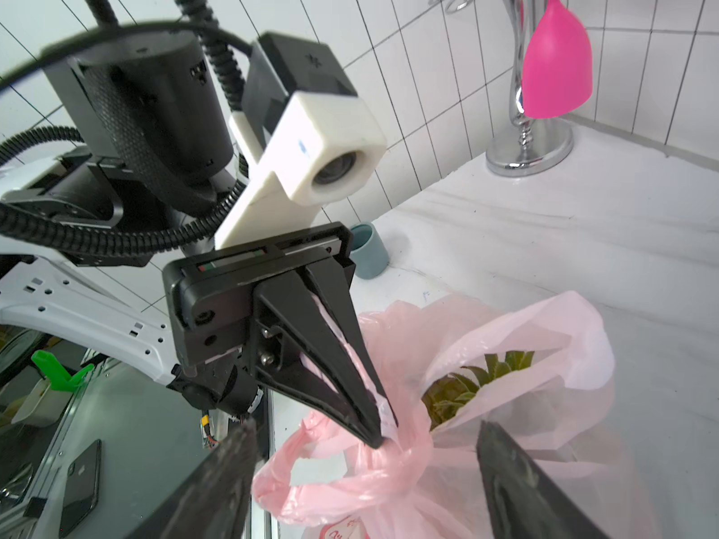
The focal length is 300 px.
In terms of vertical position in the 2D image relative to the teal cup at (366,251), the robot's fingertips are further down.
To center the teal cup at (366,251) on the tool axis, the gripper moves 0.1 inches to the right and 4.7 inches down.
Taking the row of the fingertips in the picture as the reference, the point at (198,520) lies below it.
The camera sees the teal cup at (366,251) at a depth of 20.6 inches.
